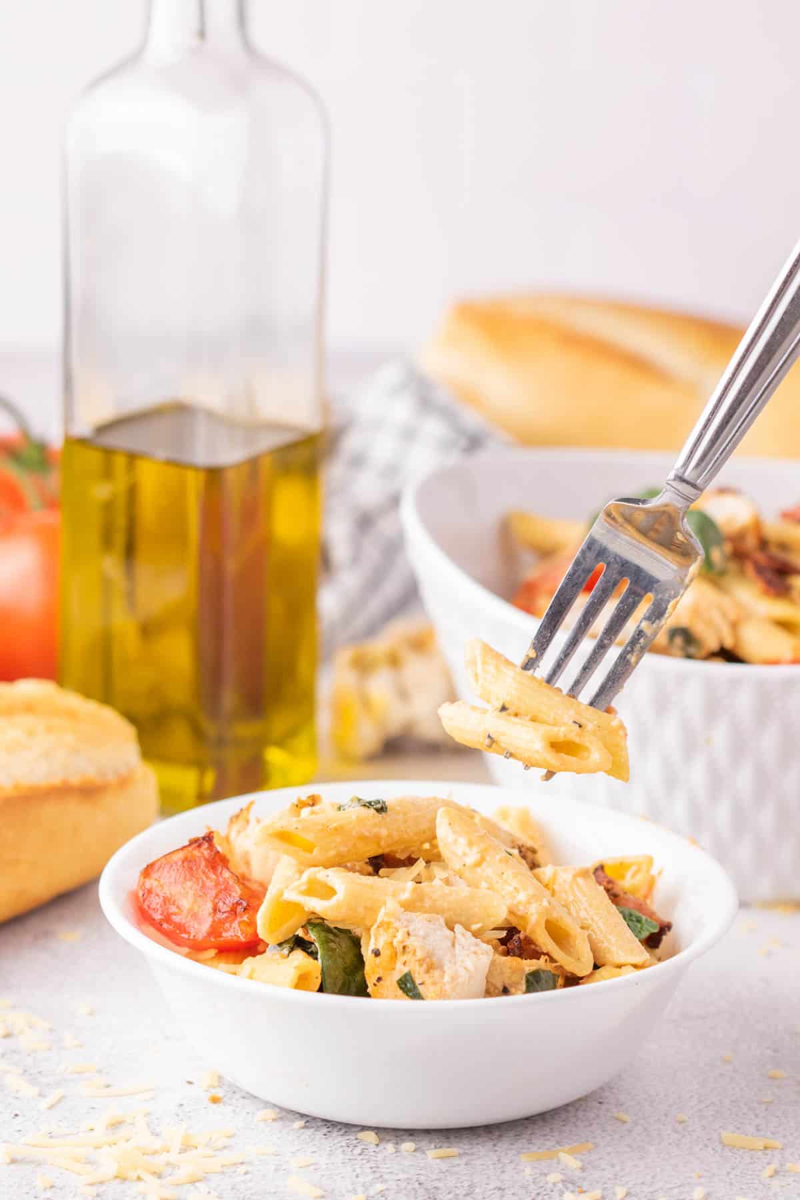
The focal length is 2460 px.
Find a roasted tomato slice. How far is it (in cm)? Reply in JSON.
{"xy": [199, 899], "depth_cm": 56.6}
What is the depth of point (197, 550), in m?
0.74
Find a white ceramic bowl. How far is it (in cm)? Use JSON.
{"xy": [431, 1036], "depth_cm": 52.1}
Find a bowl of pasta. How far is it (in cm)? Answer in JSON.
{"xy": [417, 945], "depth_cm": 52.6}
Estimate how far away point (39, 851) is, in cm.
66.1
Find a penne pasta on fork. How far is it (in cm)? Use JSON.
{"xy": [533, 721], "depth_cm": 56.9}
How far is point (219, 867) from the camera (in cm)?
57.9
